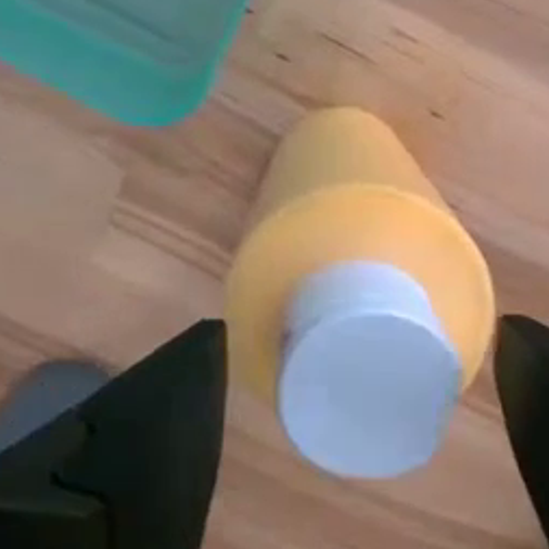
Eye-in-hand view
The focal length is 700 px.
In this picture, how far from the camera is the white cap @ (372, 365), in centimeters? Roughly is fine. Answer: 9
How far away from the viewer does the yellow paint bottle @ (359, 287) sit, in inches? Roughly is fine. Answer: 4
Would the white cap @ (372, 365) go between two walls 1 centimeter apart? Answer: no
